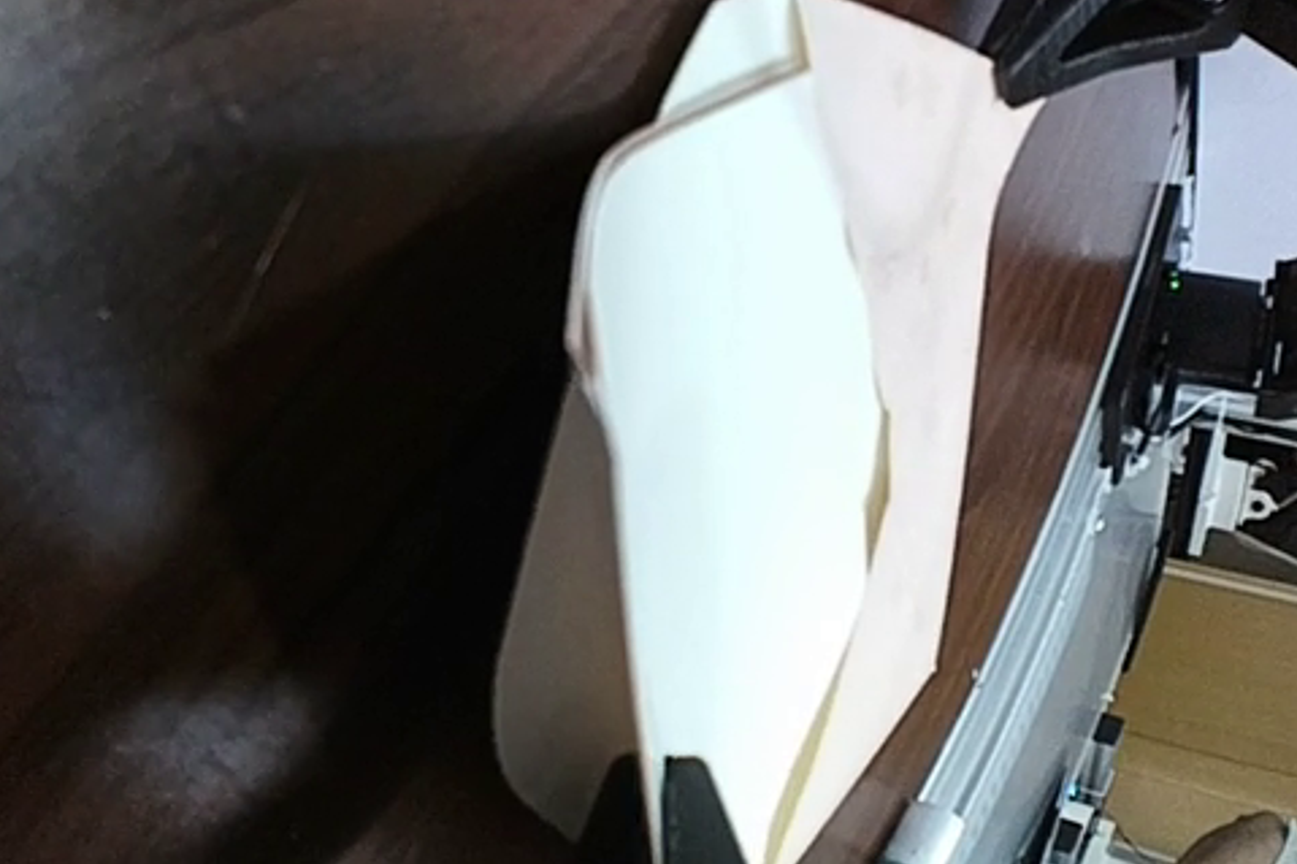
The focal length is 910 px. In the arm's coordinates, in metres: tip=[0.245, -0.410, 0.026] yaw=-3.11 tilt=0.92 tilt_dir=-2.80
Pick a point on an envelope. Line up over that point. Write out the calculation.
Envelope: at (737, 578)
Spot straight below the gripper: (526, 725)
Offset right in the picture ≈ 0.031 m
Offset up in the picture ≈ 0.013 m
Picture right, in the arm's axes = (cos(yaw), sin(yaw)) = (cos(-3.11), sin(-3.11)) = (-1.000, -0.032)
Picture up, in the arm's axes = (-sin(yaw), cos(yaw)) = (0.032, -1.000)
Move = offset right × picture right + offset up × picture up = 0.031 × (-1.000, -0.032) + 0.013 × (0.032, -1.000) = (-0.031, -0.014) m
Target = tip + move = (0.245, -0.410) + (-0.031, -0.014) = (0.214, -0.424) m
Distance to move = √((-0.031)² + (-0.014)²) = 0.034 m
Lined up already (within 0.02 m)? 0.034 ≥ 0.02, so no
